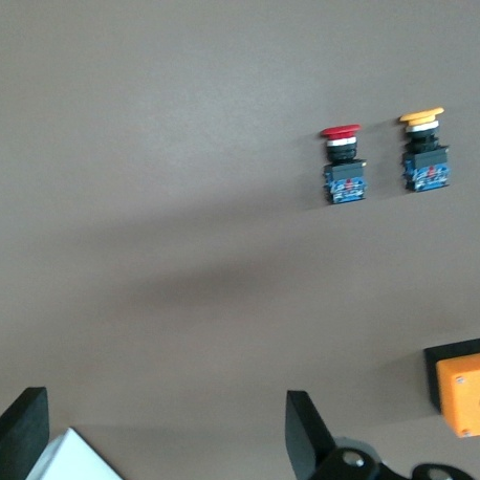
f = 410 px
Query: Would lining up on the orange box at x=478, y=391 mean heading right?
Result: yes
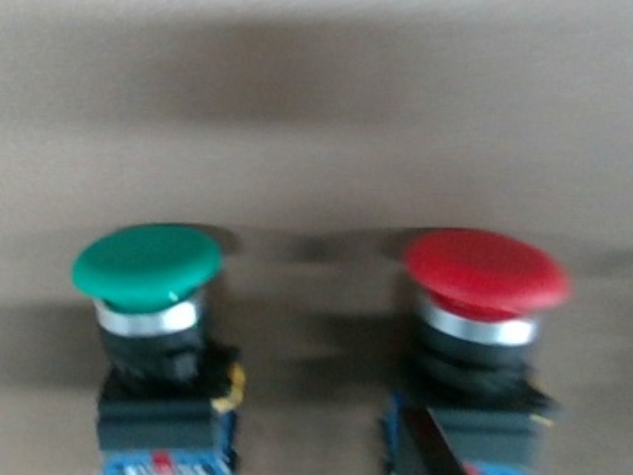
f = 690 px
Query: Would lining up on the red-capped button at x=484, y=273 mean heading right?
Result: yes
